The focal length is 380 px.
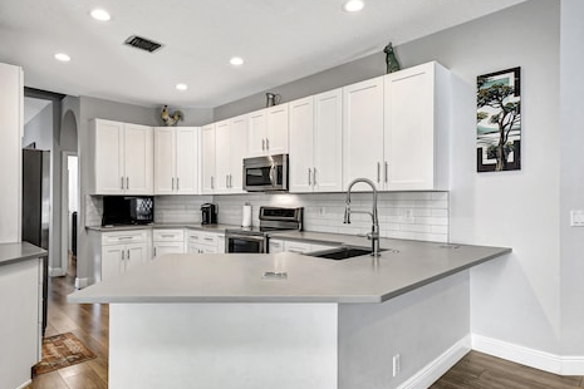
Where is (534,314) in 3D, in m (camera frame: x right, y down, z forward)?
(1.75, 0.87, 2.82)

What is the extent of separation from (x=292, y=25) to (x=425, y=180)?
166cm

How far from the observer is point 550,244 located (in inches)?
108

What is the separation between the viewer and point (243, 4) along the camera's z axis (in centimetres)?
278

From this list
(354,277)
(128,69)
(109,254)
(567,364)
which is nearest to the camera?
(354,277)

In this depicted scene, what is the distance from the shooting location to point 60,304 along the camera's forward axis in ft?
14.6

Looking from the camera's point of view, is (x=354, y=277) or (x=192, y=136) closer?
(x=354, y=277)

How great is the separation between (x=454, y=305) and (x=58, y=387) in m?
2.81

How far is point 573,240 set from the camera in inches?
107

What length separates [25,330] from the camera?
8.09 feet

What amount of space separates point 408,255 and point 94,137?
4.42 metres

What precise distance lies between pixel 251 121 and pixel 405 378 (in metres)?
3.33

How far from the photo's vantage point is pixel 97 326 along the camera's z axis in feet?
11.9

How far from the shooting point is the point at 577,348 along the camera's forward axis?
271cm

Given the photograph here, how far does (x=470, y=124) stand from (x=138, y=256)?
432cm

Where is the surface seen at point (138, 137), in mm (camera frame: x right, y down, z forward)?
(-2214, -827, 5440)

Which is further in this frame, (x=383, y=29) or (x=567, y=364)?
(x=383, y=29)

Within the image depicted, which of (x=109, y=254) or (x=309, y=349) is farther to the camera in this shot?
(x=109, y=254)

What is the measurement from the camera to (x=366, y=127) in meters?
3.43

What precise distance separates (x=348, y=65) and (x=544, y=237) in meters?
2.38

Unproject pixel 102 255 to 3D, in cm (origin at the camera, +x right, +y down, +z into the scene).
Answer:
(-244, 78, 485)

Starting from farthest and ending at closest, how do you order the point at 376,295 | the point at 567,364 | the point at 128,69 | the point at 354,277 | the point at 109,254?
1. the point at 109,254
2. the point at 128,69
3. the point at 567,364
4. the point at 354,277
5. the point at 376,295

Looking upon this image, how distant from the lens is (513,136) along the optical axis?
288 cm
